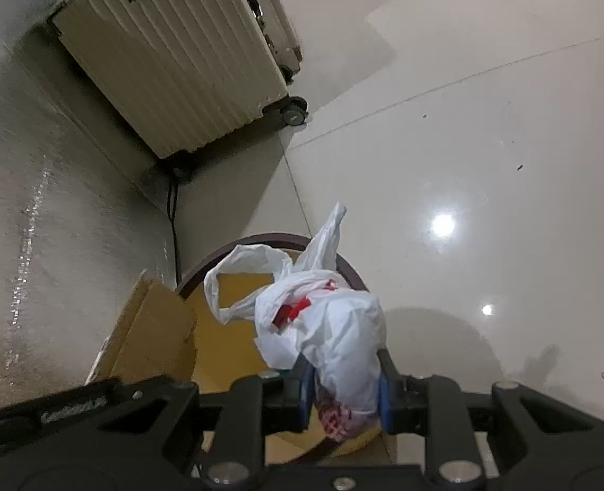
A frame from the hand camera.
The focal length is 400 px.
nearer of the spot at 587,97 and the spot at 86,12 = the spot at 86,12
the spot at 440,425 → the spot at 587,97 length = 93 centimeters
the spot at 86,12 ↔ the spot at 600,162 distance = 102 centimeters
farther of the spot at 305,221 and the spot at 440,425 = the spot at 305,221
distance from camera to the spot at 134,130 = 85 centimeters
